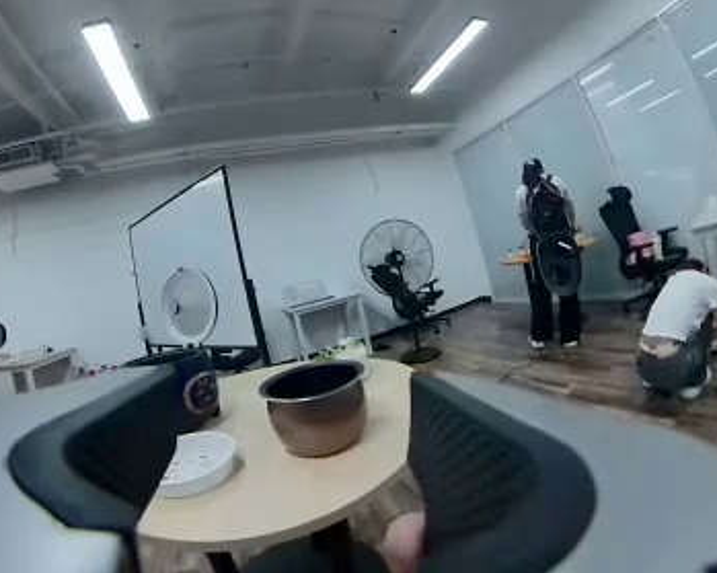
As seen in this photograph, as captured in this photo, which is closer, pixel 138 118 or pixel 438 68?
pixel 138 118

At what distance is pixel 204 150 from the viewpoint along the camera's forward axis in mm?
2971

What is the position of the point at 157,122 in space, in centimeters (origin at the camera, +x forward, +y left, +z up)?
(292.1, 244.8, 197.8)

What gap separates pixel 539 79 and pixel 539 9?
808 mm

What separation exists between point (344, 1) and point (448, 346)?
3852 millimetres

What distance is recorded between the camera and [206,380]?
78.1 centimetres

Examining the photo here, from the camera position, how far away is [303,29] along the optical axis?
2.636 meters

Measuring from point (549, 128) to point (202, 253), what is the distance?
3.787 m

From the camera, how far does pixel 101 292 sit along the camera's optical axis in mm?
2959

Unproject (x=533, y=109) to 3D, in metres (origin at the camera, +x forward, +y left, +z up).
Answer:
(3.170, -2.168, 1.962)

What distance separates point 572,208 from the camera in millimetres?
2359

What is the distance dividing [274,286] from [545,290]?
2881 mm

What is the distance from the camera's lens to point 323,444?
599 mm

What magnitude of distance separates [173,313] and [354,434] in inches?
28.68

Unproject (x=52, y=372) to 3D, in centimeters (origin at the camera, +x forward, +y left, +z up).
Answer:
(266.9, 357.0, -126.7)

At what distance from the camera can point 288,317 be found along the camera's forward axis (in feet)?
12.028

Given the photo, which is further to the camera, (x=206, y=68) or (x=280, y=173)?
(x=280, y=173)

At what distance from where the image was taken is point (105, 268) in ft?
9.766

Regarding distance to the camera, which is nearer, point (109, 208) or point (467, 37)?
point (467, 37)

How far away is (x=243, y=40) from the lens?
2.538m

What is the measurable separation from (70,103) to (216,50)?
76.43 inches
